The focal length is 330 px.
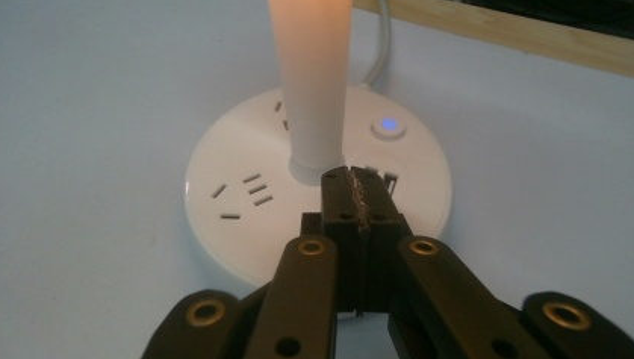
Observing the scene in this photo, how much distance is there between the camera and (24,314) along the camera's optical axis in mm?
136

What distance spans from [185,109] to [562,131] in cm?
23.5

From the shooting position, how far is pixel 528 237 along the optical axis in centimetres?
15.9

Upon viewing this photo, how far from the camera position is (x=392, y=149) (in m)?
0.150

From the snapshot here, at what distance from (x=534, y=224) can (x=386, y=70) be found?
0.136m

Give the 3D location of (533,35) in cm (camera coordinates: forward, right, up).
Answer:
(29.6, 19.6, 13.0)

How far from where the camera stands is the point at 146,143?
0.192m

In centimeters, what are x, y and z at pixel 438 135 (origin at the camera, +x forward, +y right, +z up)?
(19.8, 7.3, 2.6)

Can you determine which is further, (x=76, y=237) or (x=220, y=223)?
(x=76, y=237)

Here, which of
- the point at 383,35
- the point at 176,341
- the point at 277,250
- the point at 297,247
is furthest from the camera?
the point at 383,35

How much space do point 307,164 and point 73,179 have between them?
0.451 ft

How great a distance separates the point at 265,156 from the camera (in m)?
0.146

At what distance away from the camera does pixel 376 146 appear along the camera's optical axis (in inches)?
5.92

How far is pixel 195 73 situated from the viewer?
232 mm

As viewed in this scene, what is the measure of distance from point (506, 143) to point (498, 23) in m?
0.181

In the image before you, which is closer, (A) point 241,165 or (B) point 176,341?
(B) point 176,341

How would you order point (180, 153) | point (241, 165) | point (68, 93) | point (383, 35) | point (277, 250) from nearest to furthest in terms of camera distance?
point (277, 250) → point (241, 165) → point (180, 153) → point (68, 93) → point (383, 35)

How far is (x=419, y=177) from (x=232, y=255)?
83 mm

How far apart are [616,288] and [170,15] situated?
1.134ft

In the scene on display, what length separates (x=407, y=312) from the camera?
71 mm

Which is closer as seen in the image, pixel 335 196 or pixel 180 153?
pixel 335 196

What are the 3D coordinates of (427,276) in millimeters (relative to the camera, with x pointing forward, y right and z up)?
(63, 21, -19)

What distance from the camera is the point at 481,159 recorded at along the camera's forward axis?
0.187 m
